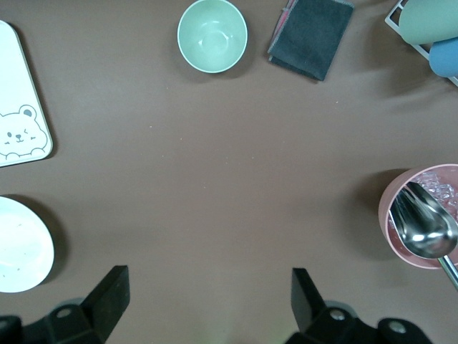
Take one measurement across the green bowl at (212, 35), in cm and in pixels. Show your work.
Actual size ≈ 12.1 cm
Edges: (177, 36), (247, 36)
Apparent size = 247 - 177 = 70 px
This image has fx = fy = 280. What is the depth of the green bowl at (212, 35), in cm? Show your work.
Distance from the camera = focal length * actual size / apparent size = 280 * 12.1 / 70 = 48.4 cm
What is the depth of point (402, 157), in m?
0.56
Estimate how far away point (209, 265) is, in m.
0.62
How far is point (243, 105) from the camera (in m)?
0.55
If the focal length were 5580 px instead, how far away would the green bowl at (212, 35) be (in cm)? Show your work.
Distance from the camera = focal length * actual size / apparent size = 5580 * 12.1 / 70 = 964.5 cm
